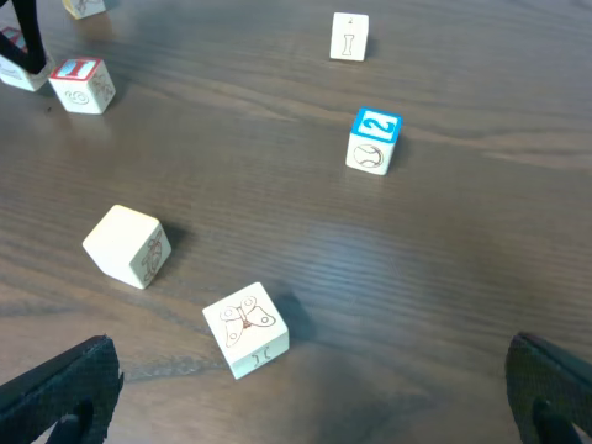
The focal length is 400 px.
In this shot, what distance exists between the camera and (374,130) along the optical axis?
253 millimetres

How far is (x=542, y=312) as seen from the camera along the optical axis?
21.7 cm

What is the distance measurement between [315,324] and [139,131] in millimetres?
196

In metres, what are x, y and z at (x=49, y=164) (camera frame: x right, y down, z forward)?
(-0.170, -0.040, 0.279)

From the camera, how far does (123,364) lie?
201 millimetres

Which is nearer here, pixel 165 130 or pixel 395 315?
pixel 395 315

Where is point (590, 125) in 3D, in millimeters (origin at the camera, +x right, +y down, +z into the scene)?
(234, -77, 309)

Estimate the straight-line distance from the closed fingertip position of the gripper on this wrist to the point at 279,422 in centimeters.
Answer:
10.8

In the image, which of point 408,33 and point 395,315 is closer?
point 395,315

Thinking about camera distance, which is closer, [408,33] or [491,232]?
[491,232]

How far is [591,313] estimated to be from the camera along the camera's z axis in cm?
21.6

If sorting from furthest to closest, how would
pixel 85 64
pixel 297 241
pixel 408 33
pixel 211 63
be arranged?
pixel 408 33, pixel 211 63, pixel 85 64, pixel 297 241

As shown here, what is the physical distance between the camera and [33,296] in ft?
0.727

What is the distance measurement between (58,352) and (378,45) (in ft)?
1.137

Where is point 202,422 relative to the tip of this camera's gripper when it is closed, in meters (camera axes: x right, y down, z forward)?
(-0.045, 0.058, 0.091)

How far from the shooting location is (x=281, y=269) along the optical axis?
0.232m

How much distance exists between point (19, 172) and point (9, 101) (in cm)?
8.3

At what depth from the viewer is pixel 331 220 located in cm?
25.3

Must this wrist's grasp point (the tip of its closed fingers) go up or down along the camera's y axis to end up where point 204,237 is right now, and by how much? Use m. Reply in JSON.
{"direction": "up", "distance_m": 0.025}

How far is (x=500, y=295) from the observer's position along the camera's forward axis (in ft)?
0.732

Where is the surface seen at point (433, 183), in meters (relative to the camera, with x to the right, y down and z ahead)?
(0.094, -0.027, 0.271)

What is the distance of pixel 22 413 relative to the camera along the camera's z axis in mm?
69

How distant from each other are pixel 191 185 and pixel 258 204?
0.048 meters

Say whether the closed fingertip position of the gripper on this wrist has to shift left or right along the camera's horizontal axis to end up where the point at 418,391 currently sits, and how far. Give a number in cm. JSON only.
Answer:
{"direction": "right", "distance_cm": 5.8}

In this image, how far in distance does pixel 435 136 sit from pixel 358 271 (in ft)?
0.442

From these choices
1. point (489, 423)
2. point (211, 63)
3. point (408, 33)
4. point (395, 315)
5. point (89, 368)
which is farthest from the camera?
point (408, 33)

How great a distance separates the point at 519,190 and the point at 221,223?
0.201 meters
